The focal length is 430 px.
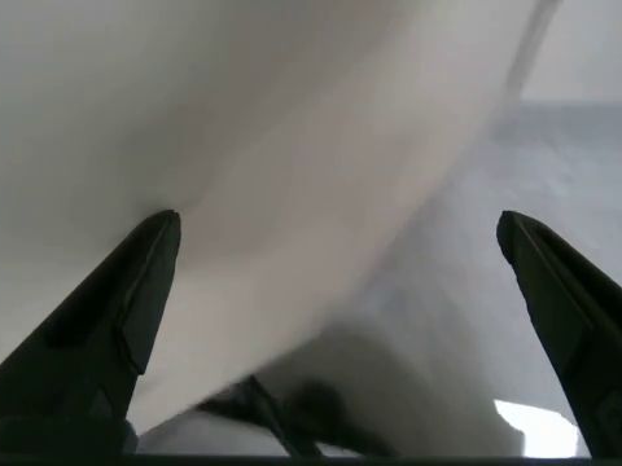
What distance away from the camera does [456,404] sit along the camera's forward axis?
59.9 cm

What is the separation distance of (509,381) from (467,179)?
0.941 ft

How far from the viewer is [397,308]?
63.2 centimetres

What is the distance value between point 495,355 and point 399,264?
18.1 centimetres

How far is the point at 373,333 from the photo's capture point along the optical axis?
2.114 ft

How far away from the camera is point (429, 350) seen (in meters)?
0.616

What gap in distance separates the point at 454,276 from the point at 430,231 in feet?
0.239

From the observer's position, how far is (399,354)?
62.9 cm

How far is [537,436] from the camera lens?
55.9 centimetres

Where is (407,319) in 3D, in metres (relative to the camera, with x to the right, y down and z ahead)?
(0.143, 0.128, 0.627)

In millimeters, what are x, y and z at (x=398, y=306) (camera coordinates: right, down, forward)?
(130, 109, 632)

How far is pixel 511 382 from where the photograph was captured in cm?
57.9

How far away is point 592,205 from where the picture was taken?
1.809 feet

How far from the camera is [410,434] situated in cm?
61.3

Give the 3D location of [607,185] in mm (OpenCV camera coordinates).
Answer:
(386, -62, 547)
